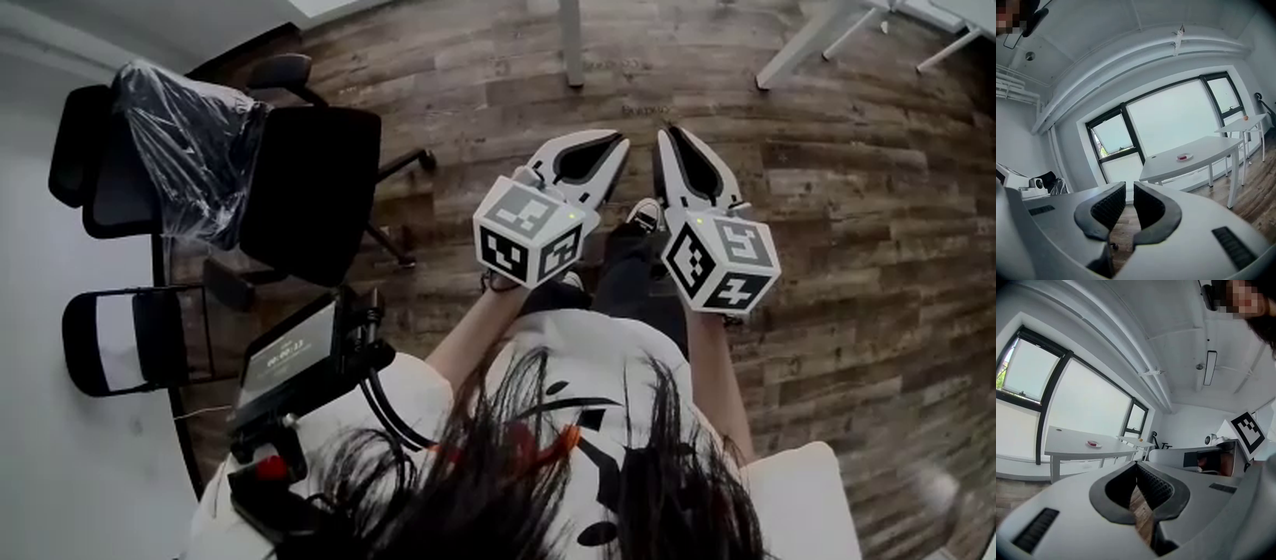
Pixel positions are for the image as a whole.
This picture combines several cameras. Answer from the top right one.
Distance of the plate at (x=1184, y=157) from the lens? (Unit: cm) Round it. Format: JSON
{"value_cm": 61}
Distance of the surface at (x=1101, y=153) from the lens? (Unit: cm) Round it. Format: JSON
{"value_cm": 172}
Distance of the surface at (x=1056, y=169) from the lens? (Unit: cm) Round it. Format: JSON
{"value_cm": 120}
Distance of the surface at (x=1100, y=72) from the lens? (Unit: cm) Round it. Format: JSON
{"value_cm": 83}
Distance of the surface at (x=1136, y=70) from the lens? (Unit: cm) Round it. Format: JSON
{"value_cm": 101}
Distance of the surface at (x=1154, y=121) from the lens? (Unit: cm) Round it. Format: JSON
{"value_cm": 141}
